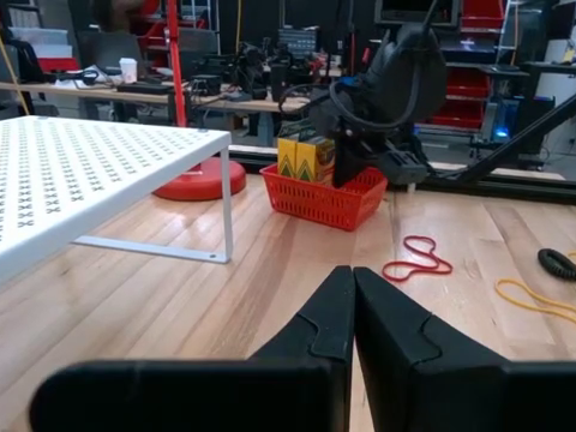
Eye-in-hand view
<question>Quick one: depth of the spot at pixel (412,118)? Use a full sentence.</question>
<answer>The z-distance from the camera to the spot at pixel (412,118) is 0.35 m.</answer>
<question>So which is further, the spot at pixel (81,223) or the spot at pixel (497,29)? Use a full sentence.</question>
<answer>For the spot at pixel (81,223) versus the spot at pixel (497,29), the deeper object is the spot at pixel (497,29).</answer>
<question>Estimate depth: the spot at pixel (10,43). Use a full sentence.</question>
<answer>The distance from the camera to the spot at pixel (10,43) is 2.12 m.</answer>
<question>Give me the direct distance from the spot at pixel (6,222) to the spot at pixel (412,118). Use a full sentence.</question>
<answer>The segment joining the spot at pixel (6,222) and the spot at pixel (412,118) has a length of 0.31 m.</answer>
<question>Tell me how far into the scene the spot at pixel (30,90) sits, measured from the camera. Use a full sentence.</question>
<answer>Looking through the camera, the spot at pixel (30,90) is about 2.12 m away.</answer>
